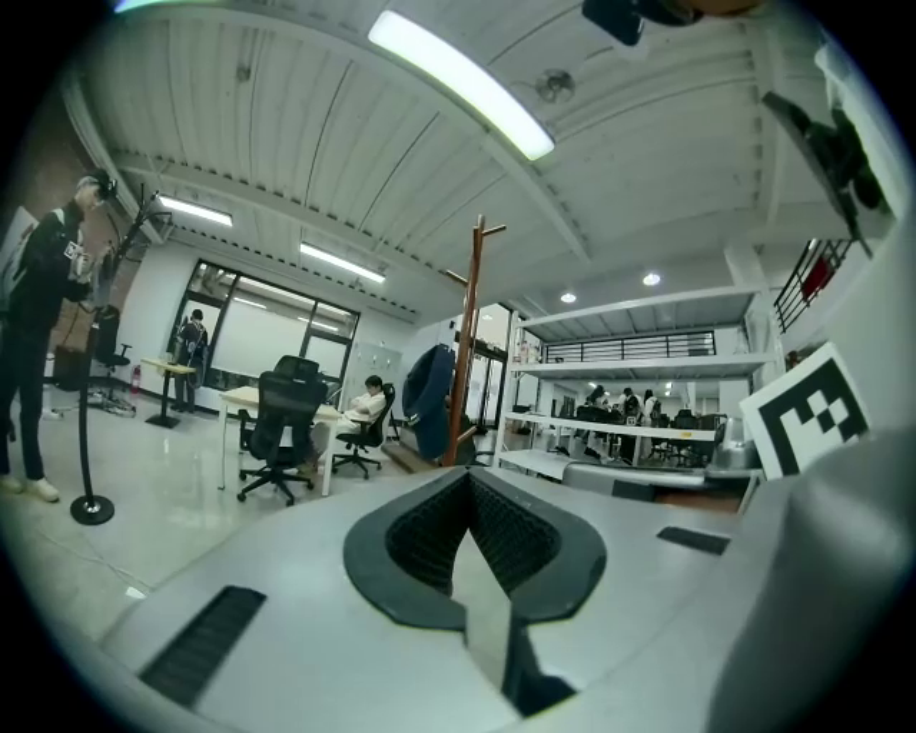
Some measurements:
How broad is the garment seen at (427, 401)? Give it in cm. About 11.7 cm across.
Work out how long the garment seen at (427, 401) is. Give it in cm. around 26.9 cm
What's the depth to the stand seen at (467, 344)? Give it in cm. 62.2 cm, roughly.
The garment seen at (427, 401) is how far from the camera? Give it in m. The camera is 0.499 m from the garment seen at (427, 401).
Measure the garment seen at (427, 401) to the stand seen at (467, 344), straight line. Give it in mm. Roughly 214 mm.
